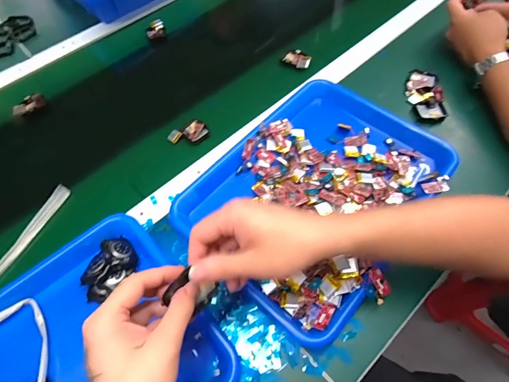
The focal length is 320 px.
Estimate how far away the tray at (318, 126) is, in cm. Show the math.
Edges: (383, 109), (244, 295)
Physical size ≈ 30.7 cm
Apparent size = √((383 − 244)² + (295 − 109)²) = 232 px
Distance from the camera = focal length × physical size / apparent size = 320 × 30.7 / 232 = 42.3 cm
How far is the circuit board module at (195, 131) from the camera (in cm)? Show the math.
Edges: (186, 139), (205, 124)
Physical size ≈ 3.9 cm
Apparent size = √((205 − 186)² + (139 − 124)²) = 24 px
Distance from the camera = focal length × physical size / apparent size = 320 × 3.9 / 24 = 52.0 cm
